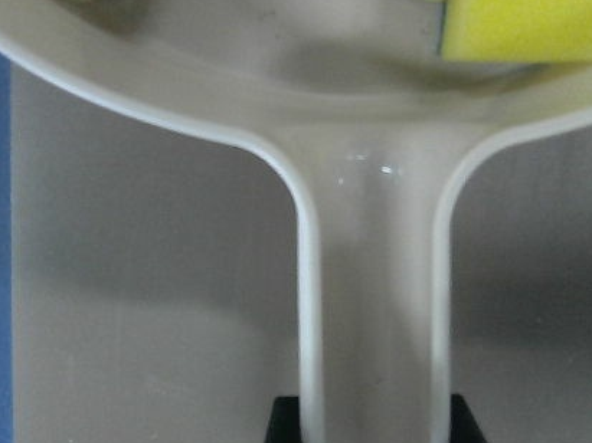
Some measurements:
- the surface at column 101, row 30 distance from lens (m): 0.180
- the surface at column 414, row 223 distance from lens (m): 0.142
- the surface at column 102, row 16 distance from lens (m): 0.182
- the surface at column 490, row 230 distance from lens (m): 0.200
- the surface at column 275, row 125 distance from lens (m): 0.148
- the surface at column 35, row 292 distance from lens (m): 0.210
